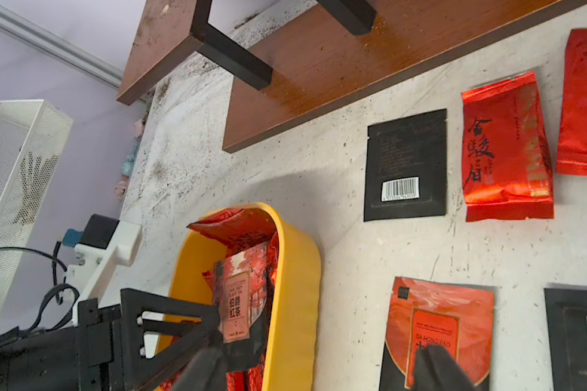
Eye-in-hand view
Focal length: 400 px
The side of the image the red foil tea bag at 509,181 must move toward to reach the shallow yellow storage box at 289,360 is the left.
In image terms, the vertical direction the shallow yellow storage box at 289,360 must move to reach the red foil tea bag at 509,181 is up.
